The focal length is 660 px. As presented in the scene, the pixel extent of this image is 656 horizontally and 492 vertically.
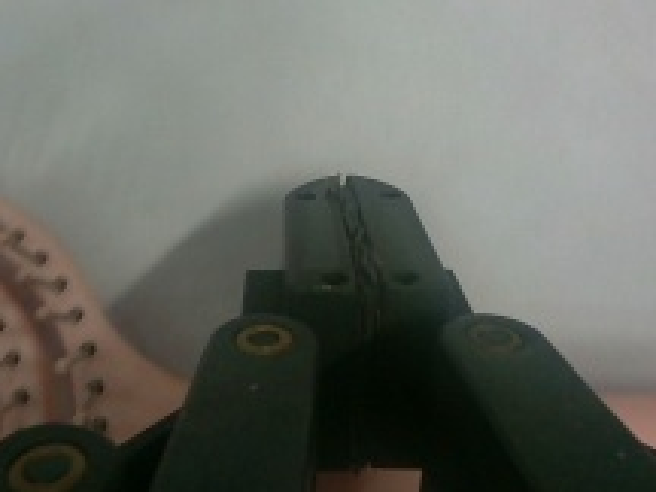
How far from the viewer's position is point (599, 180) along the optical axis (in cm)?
12.6

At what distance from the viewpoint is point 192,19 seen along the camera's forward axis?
11.2cm

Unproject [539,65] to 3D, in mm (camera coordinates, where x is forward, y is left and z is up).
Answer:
(125, -39, 34)

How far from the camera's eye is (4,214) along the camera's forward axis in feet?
0.284

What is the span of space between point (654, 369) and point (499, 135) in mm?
51

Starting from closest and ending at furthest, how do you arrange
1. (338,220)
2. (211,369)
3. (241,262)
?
(211,369) → (338,220) → (241,262)

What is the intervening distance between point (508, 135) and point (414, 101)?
1.9 cm

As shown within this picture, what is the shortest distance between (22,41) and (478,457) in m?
0.094

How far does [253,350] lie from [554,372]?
30 millimetres

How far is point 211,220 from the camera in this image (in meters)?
0.109

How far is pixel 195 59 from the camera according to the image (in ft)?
0.364

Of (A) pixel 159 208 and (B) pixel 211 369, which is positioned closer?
(B) pixel 211 369

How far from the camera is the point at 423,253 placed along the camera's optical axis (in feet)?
0.278

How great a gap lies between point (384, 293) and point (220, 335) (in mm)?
20

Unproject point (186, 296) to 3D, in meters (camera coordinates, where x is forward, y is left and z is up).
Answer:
(0.107, 0.023, -0.008)

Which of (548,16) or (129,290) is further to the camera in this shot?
(548,16)

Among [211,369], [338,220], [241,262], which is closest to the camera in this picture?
[211,369]

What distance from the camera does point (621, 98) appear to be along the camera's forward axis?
12.9 cm

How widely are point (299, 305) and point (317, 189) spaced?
37 millimetres

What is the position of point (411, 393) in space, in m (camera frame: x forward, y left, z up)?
(0.078, -0.009, -0.017)

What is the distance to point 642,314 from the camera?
125mm

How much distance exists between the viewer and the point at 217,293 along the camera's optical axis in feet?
0.356
